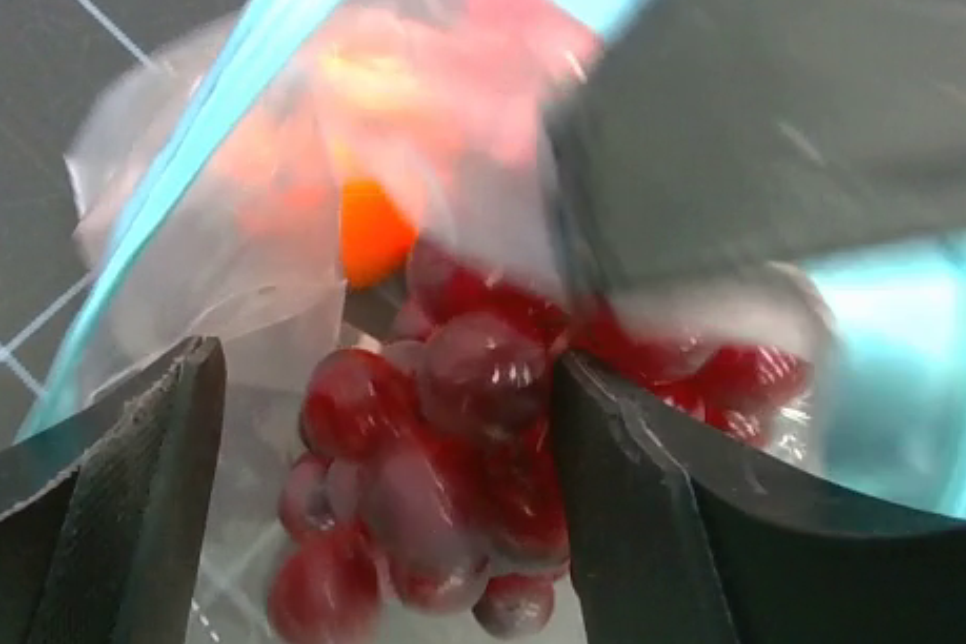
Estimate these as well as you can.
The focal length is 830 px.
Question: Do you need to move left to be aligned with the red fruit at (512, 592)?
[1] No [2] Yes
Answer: 1

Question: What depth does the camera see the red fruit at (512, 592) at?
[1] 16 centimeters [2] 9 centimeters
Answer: 1

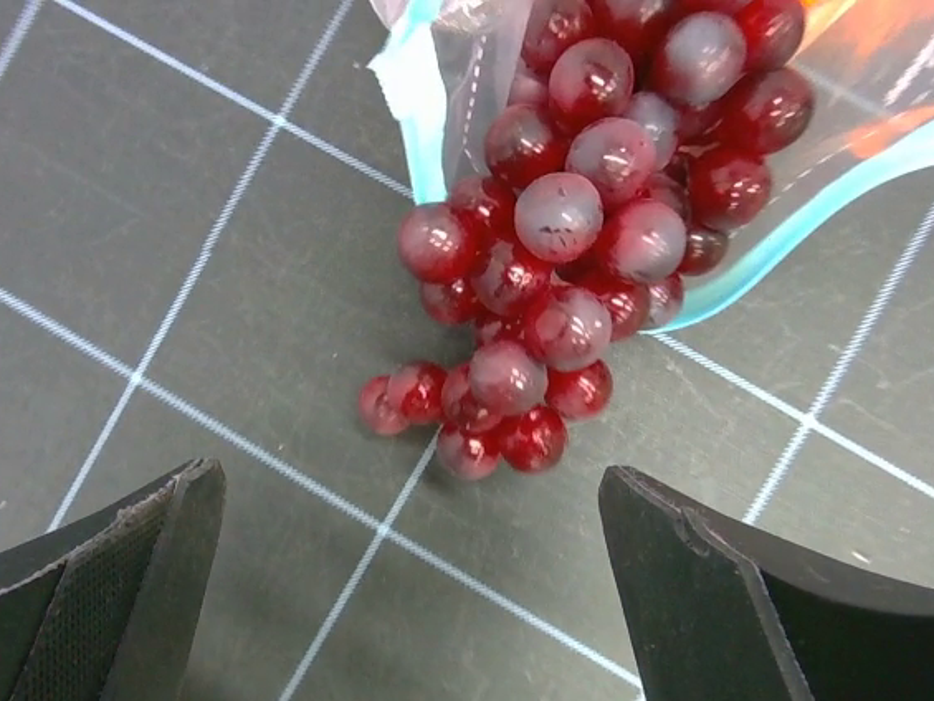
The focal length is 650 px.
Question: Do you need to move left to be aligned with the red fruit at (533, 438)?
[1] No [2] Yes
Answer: 1

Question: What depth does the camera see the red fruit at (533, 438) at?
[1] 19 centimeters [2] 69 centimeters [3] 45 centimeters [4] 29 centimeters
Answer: 1

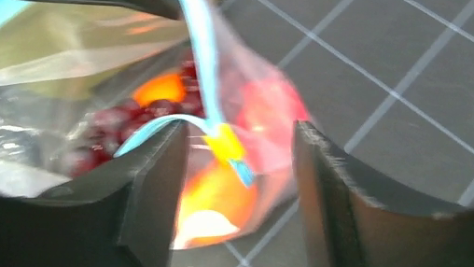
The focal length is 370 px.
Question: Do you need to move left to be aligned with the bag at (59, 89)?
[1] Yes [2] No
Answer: 1

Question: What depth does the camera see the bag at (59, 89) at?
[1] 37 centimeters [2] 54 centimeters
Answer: 1

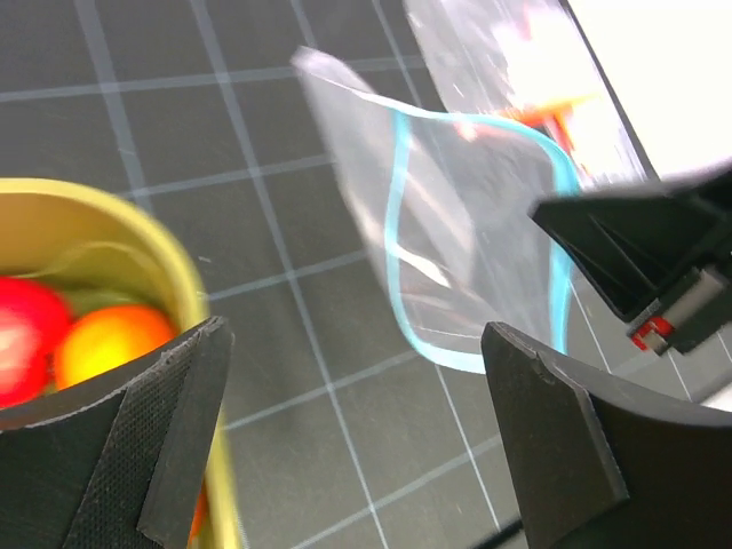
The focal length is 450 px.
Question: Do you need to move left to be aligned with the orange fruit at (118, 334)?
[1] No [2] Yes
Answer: 2

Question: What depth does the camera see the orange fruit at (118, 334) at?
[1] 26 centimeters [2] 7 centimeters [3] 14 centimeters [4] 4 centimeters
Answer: 1

